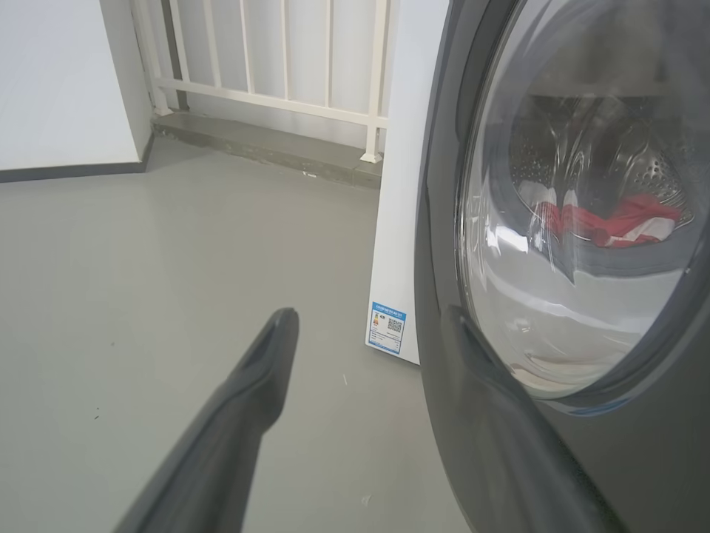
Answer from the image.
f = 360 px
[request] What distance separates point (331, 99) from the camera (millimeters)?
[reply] 1183 millimetres.
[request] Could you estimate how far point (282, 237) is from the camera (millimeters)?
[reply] 1021 millimetres.
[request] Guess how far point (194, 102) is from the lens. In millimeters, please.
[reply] 1465 millimetres.
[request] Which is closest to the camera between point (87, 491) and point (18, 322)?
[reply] Point (87, 491).
